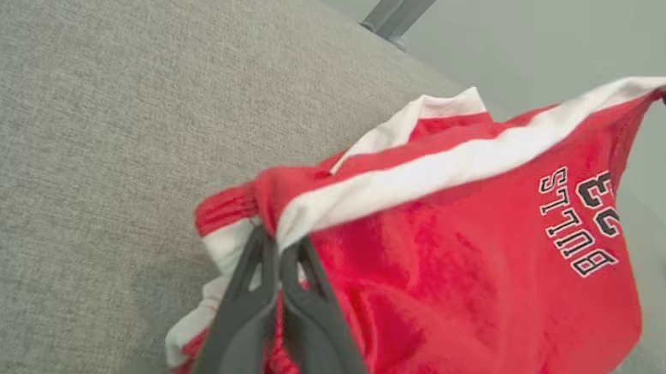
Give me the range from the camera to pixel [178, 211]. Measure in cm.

Roughly 14.9 centimetres.

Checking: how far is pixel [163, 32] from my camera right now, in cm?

19.4 centimetres.

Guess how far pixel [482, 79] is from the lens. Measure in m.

About 0.781 metres from the camera.

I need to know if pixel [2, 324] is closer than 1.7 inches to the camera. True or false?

false

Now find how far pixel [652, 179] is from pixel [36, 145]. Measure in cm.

~121.2 centimetres

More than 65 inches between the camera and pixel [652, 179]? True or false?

false

